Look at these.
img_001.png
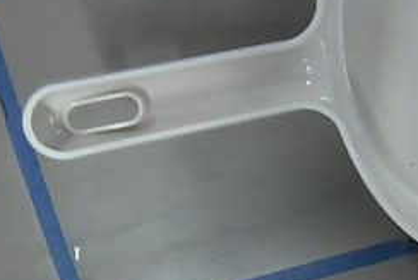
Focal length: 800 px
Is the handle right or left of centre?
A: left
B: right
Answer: A
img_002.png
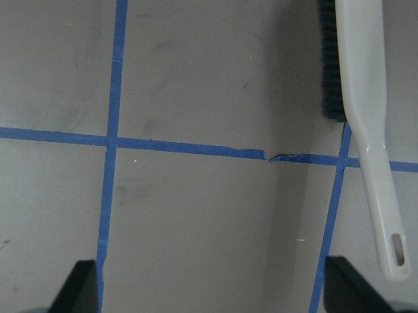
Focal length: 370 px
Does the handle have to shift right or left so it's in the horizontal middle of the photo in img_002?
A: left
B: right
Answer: A
